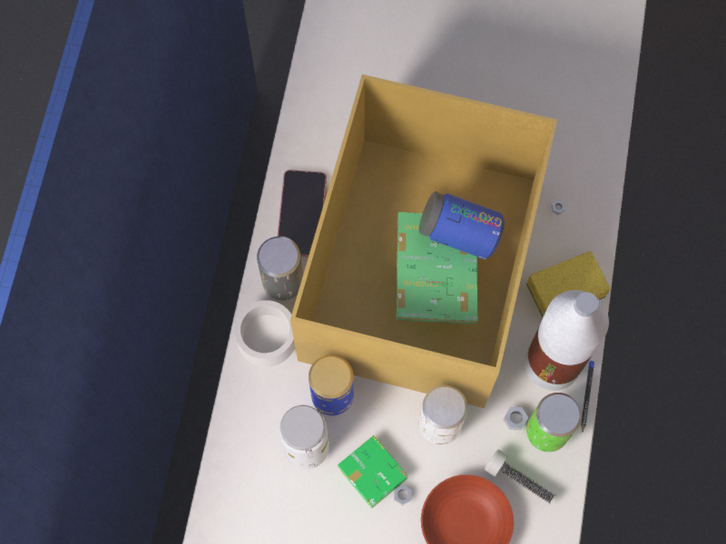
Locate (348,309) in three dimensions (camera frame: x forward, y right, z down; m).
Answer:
(1.980, -0.022, 0.060)

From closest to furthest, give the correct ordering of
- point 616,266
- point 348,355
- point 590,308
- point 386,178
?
point 590,308 → point 348,355 → point 386,178 → point 616,266

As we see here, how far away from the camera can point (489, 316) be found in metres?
1.976

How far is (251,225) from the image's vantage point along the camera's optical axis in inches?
112.74

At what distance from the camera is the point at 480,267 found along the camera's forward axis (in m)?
2.003

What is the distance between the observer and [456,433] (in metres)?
1.869

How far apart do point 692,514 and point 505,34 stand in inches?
45.14

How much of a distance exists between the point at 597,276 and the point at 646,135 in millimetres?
1076

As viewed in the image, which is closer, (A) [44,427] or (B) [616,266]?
(A) [44,427]

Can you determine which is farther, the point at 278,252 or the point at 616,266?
the point at 616,266

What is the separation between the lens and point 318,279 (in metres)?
1.920

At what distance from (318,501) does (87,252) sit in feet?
1.668

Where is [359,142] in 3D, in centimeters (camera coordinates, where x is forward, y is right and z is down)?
(201.8, -0.5, -20.9)

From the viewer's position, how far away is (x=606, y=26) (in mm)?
2152

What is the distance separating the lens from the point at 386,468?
6.141ft

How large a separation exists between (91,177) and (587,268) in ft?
2.555

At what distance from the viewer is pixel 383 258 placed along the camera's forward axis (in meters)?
2.008
